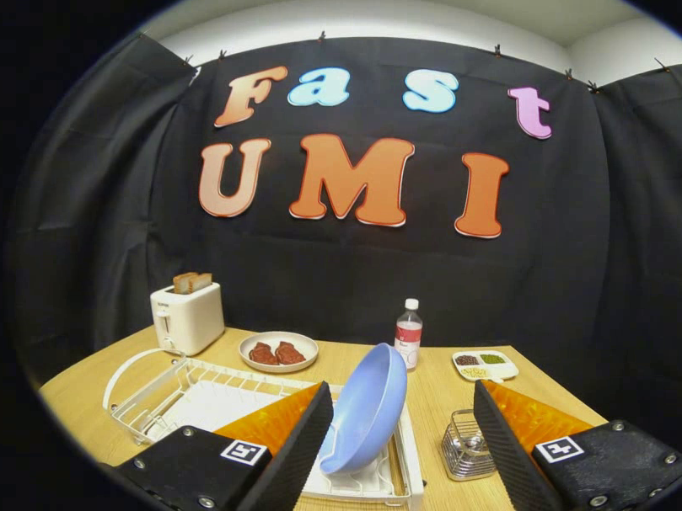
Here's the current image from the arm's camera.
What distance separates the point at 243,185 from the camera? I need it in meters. Its depth is about 0.871 m.
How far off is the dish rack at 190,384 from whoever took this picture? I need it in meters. About 0.424 m from the camera.
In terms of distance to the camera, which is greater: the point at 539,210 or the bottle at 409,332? The point at 539,210 is deeper.
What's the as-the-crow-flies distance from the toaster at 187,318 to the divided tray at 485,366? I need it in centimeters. 71.0 cm or so.
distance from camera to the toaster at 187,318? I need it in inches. Depth: 22.3 in.
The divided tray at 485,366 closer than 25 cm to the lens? no
